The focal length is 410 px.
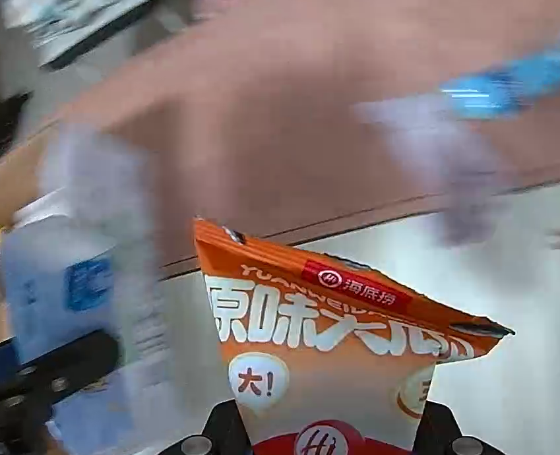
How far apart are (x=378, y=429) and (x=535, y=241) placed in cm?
21.8

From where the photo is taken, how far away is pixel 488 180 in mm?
252

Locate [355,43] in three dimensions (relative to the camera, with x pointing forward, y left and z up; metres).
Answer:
(0.303, -0.057, 0.151)

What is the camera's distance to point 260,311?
8.5 centimetres

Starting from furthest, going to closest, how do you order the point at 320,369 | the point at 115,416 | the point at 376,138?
the point at 376,138 → the point at 115,416 → the point at 320,369

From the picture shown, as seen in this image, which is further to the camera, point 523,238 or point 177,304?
point 177,304

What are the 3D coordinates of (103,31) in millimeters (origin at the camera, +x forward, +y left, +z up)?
(914, 476, 518)

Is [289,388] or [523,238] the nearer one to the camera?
[289,388]

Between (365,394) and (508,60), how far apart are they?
0.931 feet

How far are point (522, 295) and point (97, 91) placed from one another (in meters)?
0.455

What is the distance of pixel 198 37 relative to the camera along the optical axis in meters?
0.365

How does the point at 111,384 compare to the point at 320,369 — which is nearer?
the point at 320,369

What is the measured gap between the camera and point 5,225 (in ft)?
1.314

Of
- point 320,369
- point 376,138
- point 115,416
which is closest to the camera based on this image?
point 320,369

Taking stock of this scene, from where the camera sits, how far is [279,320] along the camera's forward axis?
8.5 cm

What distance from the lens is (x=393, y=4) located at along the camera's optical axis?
0.296 metres

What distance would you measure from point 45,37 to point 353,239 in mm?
1172

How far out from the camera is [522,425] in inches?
8.60

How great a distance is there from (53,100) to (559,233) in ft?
6.396

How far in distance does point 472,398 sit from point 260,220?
0.664ft

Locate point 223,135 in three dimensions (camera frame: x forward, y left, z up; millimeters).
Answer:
(336, 48, 78)

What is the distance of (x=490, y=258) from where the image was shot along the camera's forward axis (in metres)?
0.245

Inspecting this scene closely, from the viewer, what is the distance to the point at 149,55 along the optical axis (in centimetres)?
38.7
